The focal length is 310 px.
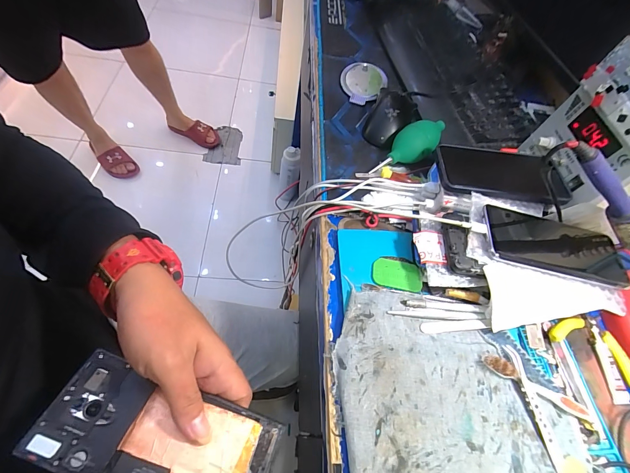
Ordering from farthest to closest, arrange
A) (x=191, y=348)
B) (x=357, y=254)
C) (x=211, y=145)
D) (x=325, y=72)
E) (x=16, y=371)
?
(x=211, y=145) → (x=325, y=72) → (x=357, y=254) → (x=16, y=371) → (x=191, y=348)

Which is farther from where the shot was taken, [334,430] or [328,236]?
[328,236]

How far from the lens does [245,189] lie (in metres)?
1.57

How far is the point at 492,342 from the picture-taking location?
33.3 centimetres

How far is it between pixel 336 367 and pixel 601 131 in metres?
0.41

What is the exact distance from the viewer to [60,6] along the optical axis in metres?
0.90

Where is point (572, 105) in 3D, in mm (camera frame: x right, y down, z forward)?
(330, -168, 402)

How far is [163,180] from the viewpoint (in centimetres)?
156.0

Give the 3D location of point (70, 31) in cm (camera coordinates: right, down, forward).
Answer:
(-76.9, -64.4, 98.8)

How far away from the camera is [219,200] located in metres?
1.60

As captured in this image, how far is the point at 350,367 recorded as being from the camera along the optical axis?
0.30 m

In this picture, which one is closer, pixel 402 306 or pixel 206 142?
pixel 402 306

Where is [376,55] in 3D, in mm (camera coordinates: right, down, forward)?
(126, -369, 642)

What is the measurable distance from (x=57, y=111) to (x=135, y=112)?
422 mm

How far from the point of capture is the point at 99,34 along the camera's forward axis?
38.89 inches

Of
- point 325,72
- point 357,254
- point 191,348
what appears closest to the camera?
point 191,348

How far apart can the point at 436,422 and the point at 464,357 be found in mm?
72

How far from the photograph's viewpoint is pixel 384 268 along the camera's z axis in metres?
0.36

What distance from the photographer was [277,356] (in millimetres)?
543

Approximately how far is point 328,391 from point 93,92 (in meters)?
1.85

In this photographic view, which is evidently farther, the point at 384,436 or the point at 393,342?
the point at 393,342

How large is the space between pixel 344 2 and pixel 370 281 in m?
0.70

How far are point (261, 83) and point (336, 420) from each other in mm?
1956
